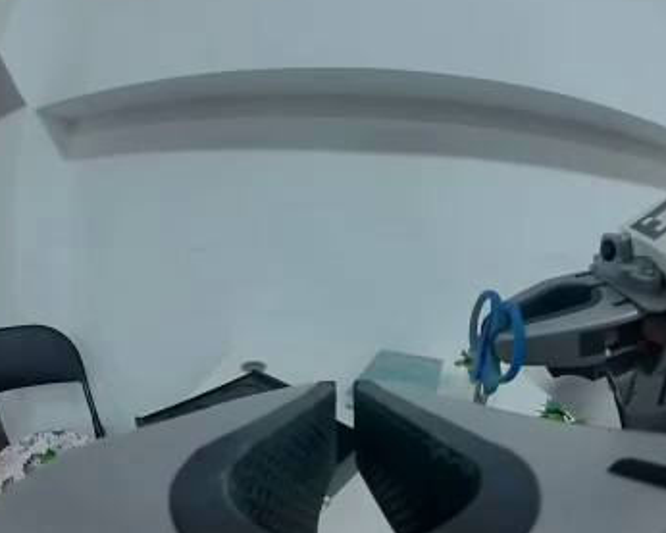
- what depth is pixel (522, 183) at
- 71 centimetres
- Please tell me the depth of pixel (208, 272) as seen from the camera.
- 80 centimetres
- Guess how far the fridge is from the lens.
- I can't spot any fridge.
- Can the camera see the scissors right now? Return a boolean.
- true
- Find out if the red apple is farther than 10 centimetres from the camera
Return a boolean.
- This photo doesn't show any red apple.
